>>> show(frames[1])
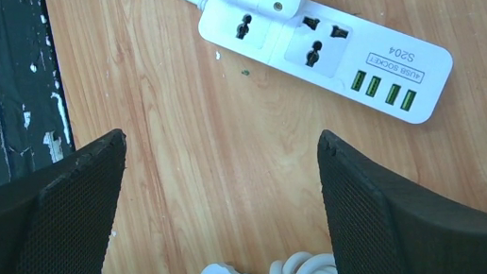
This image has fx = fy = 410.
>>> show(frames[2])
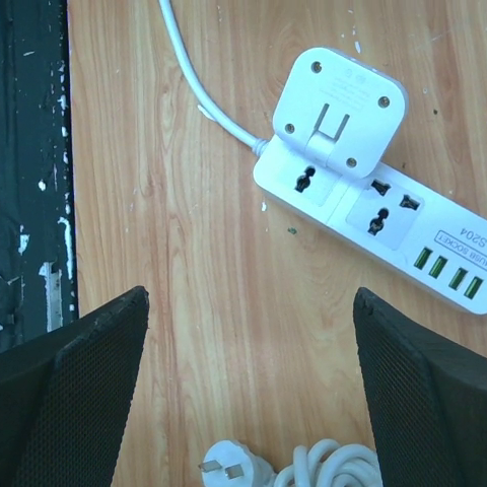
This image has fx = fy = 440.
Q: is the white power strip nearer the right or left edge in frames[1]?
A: right
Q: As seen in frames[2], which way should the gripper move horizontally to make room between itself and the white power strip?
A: left
